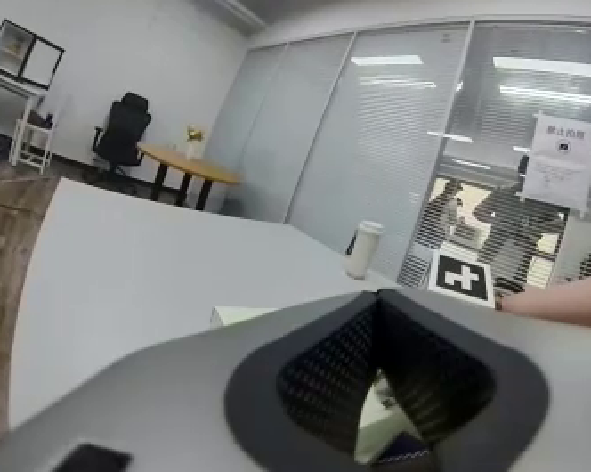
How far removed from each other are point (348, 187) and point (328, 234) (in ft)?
1.145

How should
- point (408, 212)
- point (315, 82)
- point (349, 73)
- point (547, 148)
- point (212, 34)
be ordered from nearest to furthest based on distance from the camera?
point (547, 148)
point (408, 212)
point (349, 73)
point (315, 82)
point (212, 34)

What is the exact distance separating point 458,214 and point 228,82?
3502mm

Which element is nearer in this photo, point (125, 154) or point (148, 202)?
point (148, 202)

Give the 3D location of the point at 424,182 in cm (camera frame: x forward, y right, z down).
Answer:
(138.1, 72.6, -28.3)

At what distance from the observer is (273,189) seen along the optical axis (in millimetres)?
2352

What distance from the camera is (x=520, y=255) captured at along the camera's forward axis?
1.012 metres

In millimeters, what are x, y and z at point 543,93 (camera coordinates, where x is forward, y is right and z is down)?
(863, 1265, -677)

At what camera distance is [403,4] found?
1.522 meters

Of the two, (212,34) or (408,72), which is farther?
(212,34)

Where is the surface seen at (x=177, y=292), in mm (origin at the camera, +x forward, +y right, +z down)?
(505, -214, 107)

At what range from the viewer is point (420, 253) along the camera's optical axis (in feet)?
4.573

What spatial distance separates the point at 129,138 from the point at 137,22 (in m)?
1.463

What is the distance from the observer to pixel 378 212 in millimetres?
1599

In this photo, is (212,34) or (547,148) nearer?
(547,148)

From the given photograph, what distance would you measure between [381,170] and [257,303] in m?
1.310

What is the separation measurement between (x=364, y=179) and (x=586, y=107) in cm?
137.7

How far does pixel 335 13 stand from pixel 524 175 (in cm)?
241.5

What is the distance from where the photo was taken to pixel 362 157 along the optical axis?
5.616ft

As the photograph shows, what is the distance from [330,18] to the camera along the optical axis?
214.3 cm

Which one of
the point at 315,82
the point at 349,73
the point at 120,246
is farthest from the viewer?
the point at 315,82

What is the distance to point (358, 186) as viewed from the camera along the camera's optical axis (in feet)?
5.649

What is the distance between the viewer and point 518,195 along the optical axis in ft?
3.300
